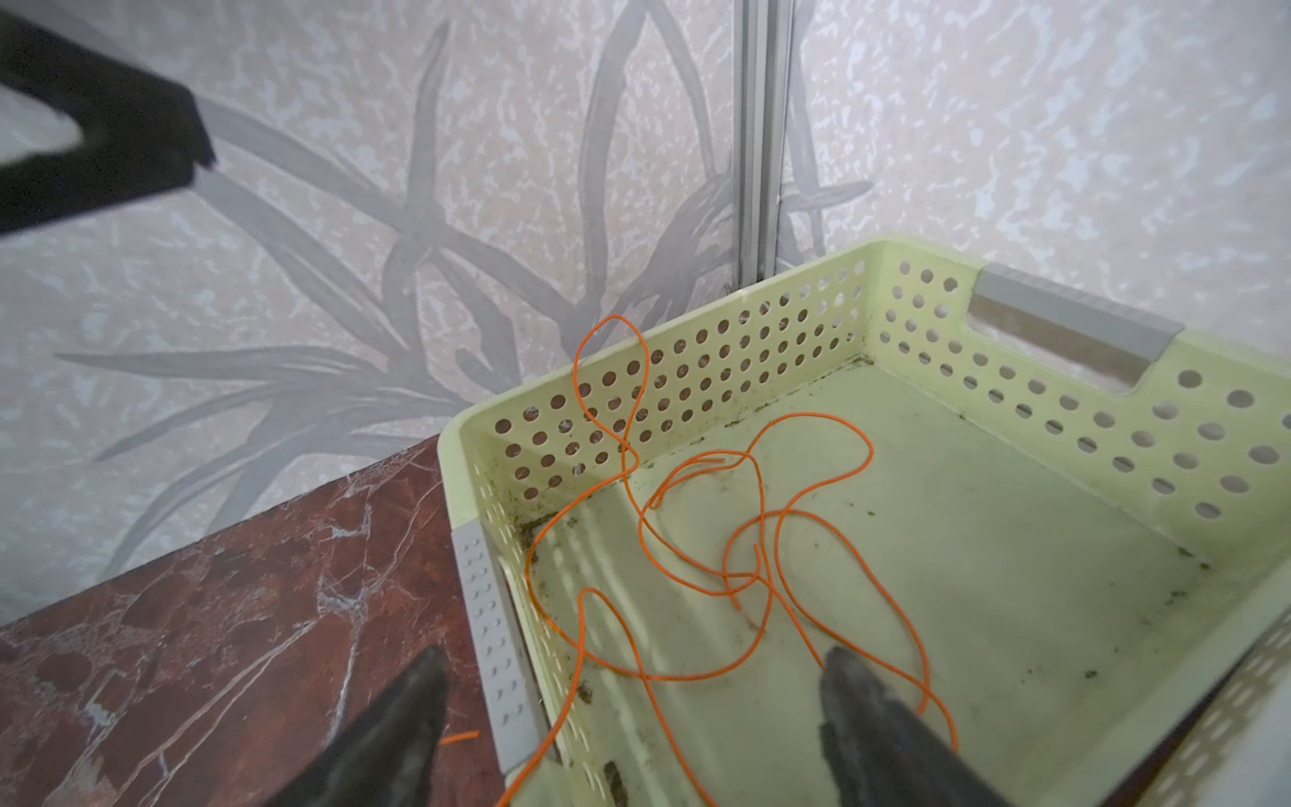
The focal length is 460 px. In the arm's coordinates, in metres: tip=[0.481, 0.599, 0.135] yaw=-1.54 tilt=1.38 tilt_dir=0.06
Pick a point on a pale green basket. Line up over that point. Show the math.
Pale green basket: at (1069, 522)
Spot straight below the gripper: below the picture
Offset right in the picture ≈ 0.200 m
Offset up in the picture ≈ 0.094 m
Picture right, in the arm's axes = (cos(yaw), sin(yaw)) = (cos(-1.54), sin(-1.54)) = (0.031, -1.000)
Picture up, in the arm's axes = (-sin(yaw), cos(yaw)) = (1.000, 0.031)
Move = offset right × picture right + offset up × picture up = 0.200 × (0.031, -1.000) + 0.094 × (1.000, 0.031) = (0.100, -0.197) m
New position = tip + move = (0.481, 0.599) + (0.100, -0.197) = (0.581, 0.402) m
Distance to move = √(0.100² + (-0.197)²) = 0.221 m
Lined up already (within 0.02 m)? 0.221 ≥ 0.02, so no
